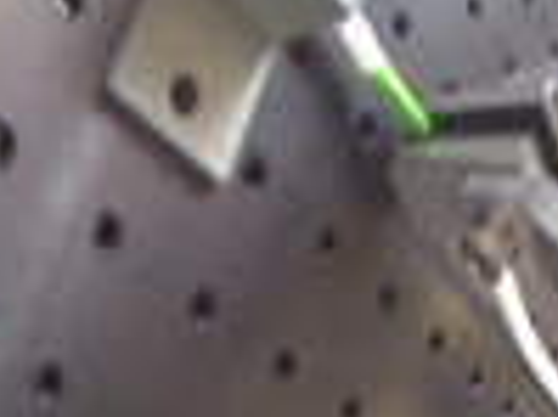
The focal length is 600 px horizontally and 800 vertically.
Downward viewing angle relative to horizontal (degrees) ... 55 degrees
